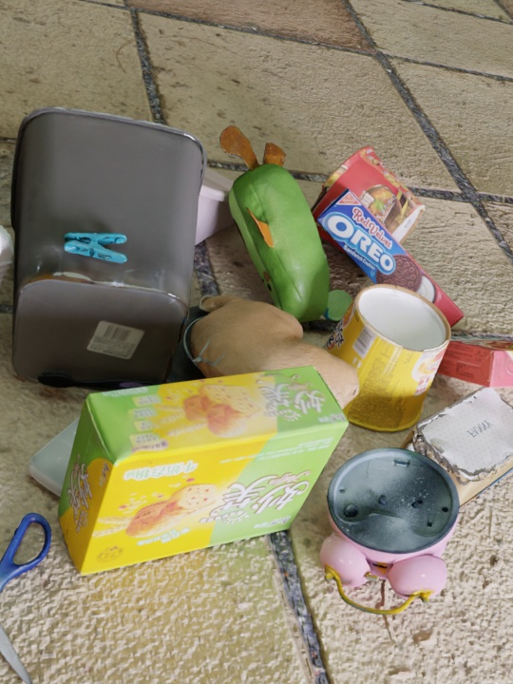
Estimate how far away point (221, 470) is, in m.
0.692
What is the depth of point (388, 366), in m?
0.895
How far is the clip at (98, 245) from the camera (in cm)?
75.7
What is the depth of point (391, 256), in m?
1.026
